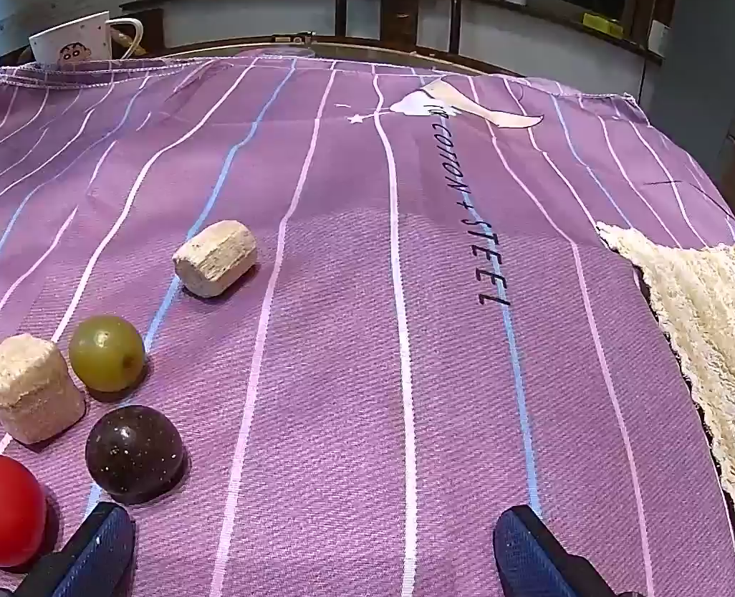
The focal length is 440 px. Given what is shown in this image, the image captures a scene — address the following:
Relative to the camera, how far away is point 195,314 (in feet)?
0.51

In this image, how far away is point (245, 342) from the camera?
0.14 meters

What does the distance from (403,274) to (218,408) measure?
8.4 cm

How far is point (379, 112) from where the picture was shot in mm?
318

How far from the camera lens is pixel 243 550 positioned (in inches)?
3.74

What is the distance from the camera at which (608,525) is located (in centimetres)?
10.8

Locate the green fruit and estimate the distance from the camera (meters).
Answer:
(106,353), 0.117 meters

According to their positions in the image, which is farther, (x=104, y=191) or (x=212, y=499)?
(x=104, y=191)

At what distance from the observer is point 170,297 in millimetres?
160

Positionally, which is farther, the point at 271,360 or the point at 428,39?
the point at 428,39

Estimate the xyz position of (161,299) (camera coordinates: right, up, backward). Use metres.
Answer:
(-0.080, 0.002, -0.159)

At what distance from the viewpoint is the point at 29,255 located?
17.4cm

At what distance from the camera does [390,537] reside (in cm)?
10.1

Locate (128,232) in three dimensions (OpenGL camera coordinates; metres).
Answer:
(-0.111, 0.035, -0.186)

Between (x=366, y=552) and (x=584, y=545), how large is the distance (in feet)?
0.22

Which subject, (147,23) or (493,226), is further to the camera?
(147,23)

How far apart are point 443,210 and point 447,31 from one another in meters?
1.39

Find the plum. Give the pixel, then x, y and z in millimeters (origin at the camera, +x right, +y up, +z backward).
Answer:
(135, 452), at (-58, -37, -94)

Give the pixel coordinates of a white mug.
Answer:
(73, 46)

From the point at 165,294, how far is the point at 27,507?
0.10m
